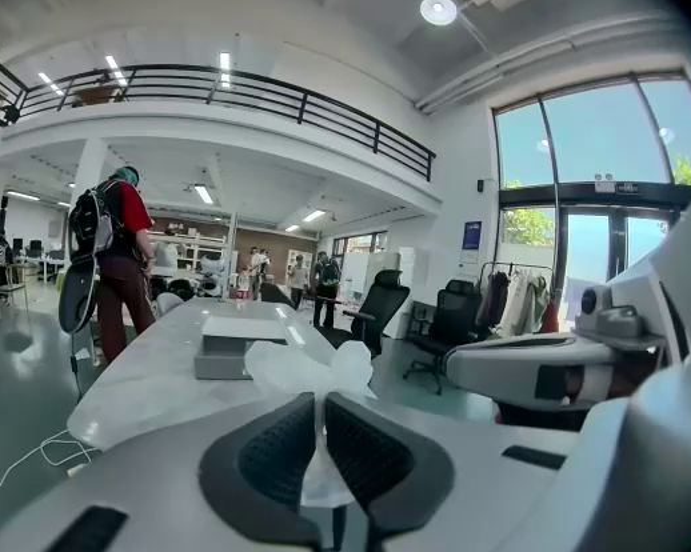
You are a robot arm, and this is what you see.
If you stretched a string from the spot at pixel (427, 242) straight to the spot at pixel (287, 308), how long would it be? 3.28 meters
how far apart the box at (240, 348) and the spot at pixel (418, 271) 3.58 meters
How far into the scene is the spot at pixel (375, 224), counting from the camera? 5.08 meters
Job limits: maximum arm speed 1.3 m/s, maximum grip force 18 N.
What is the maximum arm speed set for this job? The maximum arm speed is 1.3 m/s.
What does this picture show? A robot gripper holds a crumpled white, papery or plastic-like item by a pale table in a large, bright room with people in the background.
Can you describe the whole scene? This is a wide-angle view of a bright, high-ceilinged indoor space with a railed upper level and tall windows on the right. A pale table with a flat box on it stretches away from the gripper, with black office chairs and a clothes rack to its right. A person in a red top with a backpack stands to the left of the table, and several more people are further back.
